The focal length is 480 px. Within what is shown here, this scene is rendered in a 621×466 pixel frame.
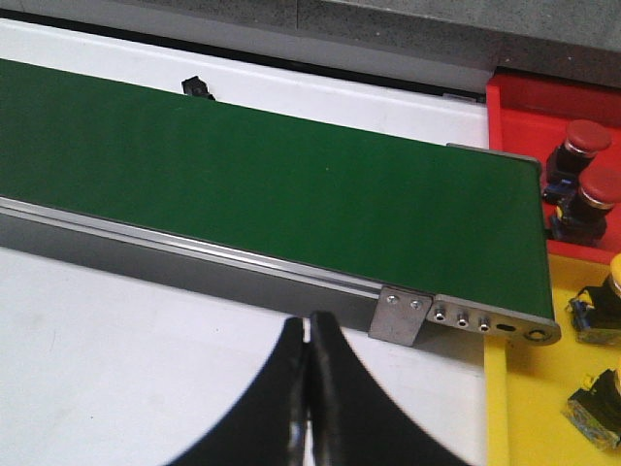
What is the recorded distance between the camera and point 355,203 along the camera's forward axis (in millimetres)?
353

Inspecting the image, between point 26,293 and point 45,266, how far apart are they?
2.6cm

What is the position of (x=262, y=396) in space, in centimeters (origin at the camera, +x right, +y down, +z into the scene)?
(-0.7, 2.8, 7.8)

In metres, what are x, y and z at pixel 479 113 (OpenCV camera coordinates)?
(0.194, -0.122, 0.541)

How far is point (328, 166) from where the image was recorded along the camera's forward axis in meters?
0.376

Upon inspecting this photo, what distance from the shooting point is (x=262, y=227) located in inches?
13.14

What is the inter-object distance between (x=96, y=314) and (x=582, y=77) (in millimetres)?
507

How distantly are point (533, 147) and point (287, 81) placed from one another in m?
0.280

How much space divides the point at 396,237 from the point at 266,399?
267mm

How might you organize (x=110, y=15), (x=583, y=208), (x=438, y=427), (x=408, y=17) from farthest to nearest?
(x=110, y=15)
(x=408, y=17)
(x=583, y=208)
(x=438, y=427)

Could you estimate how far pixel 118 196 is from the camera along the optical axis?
1.131ft

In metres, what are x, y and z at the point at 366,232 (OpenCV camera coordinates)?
(0.041, 0.008, 0.336)

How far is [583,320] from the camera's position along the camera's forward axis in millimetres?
353

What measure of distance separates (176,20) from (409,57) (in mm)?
277

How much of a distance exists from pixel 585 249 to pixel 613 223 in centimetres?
8.5

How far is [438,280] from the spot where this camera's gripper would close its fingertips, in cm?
21.3

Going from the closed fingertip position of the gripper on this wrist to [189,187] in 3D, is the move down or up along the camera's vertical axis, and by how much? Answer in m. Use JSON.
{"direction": "up", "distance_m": 0.057}

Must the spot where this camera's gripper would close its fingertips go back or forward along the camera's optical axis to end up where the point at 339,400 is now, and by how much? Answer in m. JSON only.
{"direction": "back", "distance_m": 0.040}

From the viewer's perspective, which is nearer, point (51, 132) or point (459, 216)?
point (459, 216)

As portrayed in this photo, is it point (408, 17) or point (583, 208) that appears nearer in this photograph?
point (583, 208)

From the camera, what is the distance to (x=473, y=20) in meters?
0.483

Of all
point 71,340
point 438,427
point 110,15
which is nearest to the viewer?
point 438,427

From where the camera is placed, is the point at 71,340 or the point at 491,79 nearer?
the point at 71,340

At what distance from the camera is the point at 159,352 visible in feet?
1.132

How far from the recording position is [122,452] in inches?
11.91

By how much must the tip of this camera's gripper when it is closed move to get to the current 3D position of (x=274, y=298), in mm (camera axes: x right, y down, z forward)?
(-28, 25, 238)

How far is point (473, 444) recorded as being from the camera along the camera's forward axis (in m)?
0.315
